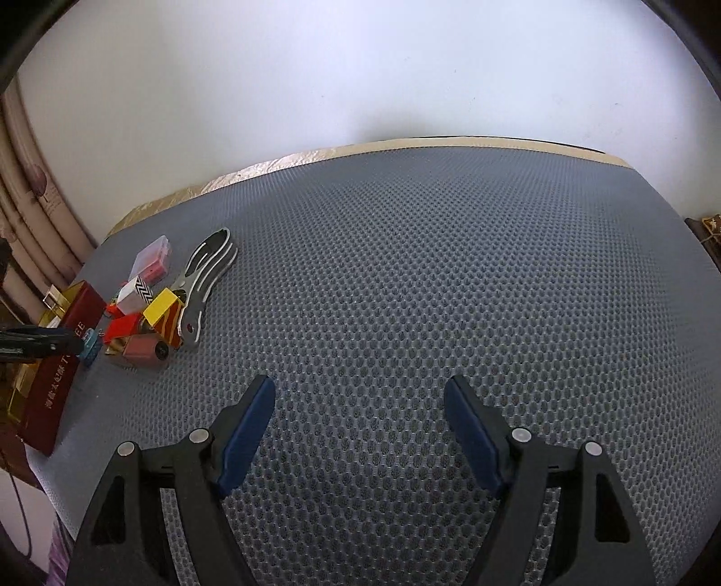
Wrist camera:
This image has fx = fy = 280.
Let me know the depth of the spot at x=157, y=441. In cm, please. ~12.4 cm
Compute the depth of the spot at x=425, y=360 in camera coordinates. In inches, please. ~5.3 in
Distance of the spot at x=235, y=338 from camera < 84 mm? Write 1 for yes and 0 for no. 0
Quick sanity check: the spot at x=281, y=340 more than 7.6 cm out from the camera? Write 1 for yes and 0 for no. 1
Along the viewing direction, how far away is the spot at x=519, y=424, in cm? ~10.4 cm
